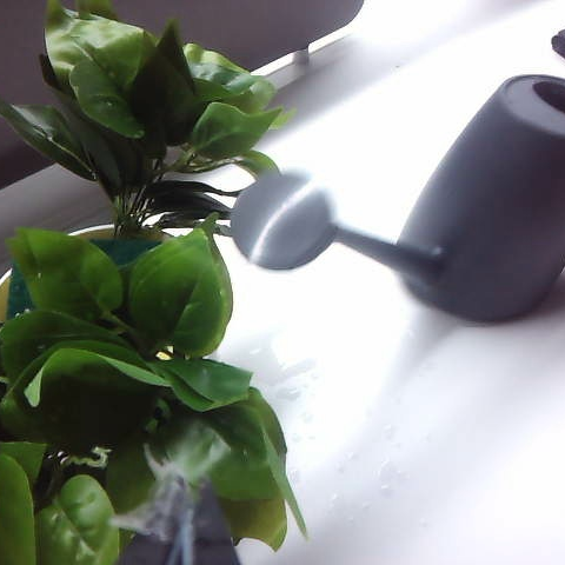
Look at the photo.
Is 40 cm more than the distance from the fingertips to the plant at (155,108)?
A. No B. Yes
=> B
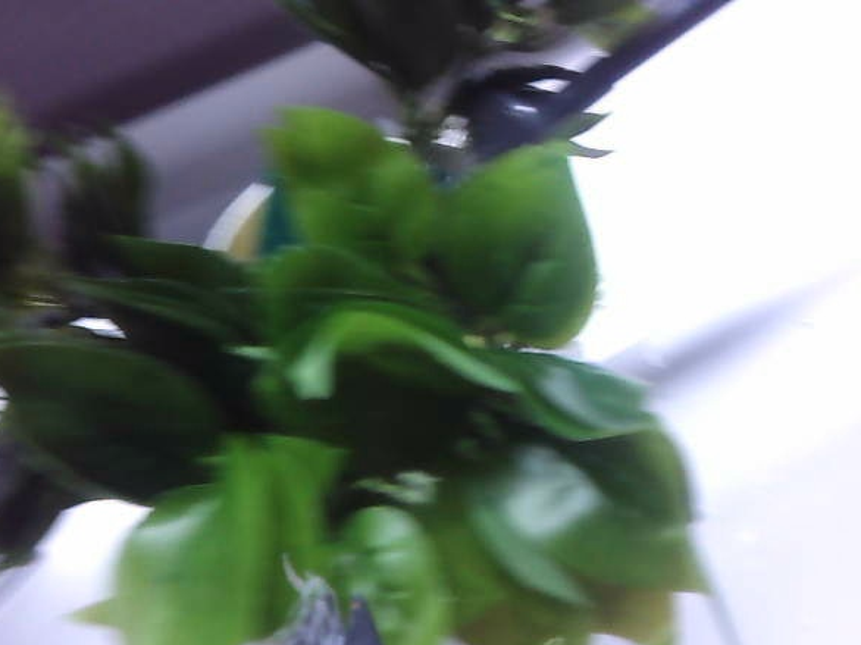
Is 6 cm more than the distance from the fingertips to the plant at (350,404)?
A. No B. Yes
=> A
